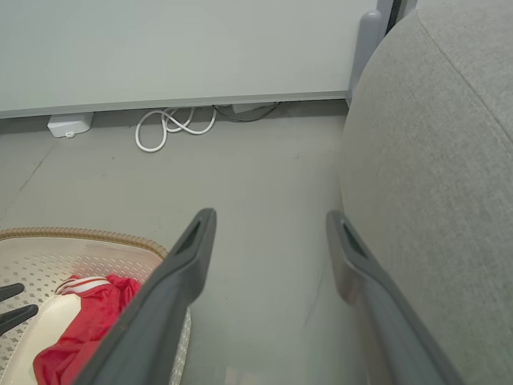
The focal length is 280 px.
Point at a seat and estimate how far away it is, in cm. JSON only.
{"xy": [510, 171], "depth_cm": 13.5}
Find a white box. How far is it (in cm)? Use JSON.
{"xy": [70, 125], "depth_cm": 69.1}
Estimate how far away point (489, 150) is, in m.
0.147
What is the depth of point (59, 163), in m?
0.642
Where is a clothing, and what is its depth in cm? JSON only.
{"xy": [80, 332], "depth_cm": 34.9}
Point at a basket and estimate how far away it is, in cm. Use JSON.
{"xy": [58, 235], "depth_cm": 33.5}
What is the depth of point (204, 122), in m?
0.706
